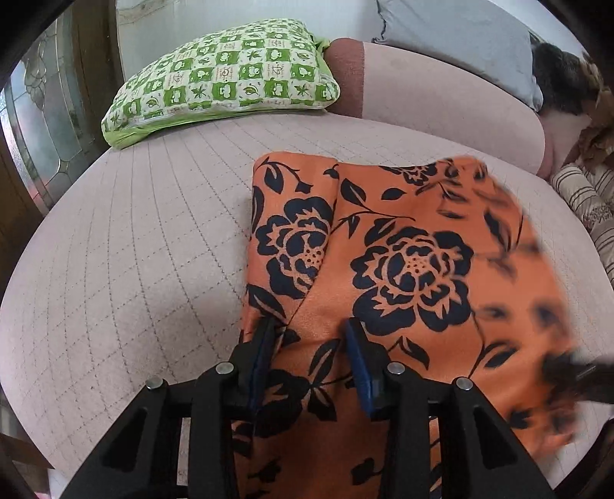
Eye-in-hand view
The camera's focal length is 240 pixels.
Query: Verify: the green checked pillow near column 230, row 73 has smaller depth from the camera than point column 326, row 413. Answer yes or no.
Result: No
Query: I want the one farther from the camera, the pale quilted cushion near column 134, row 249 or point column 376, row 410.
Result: The pale quilted cushion near column 134, row 249
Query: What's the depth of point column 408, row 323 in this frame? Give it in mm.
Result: 133 millimeters
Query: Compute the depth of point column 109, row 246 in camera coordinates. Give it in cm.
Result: 21.6 centimeters
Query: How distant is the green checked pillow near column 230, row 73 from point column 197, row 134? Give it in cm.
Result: 13.7 centimeters
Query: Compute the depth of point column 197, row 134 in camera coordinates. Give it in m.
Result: 0.373 meters
